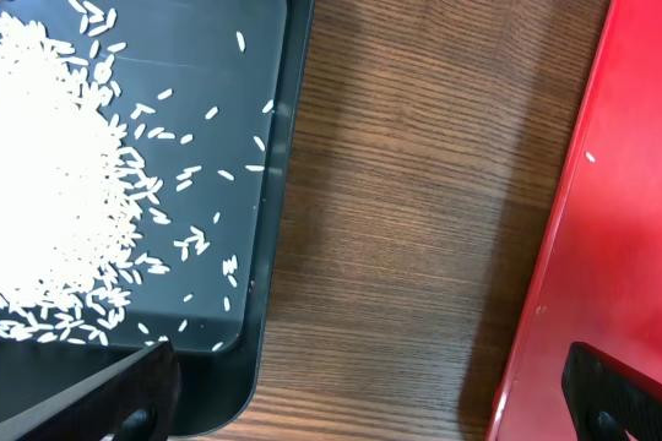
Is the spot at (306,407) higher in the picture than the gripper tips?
No.

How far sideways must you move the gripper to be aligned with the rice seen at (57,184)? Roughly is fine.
Approximately 12 cm left.

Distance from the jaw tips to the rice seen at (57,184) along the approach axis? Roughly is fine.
Looks like 7 cm.

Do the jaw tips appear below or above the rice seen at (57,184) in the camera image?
In the camera image, the jaw tips are below the rice seen at (57,184).

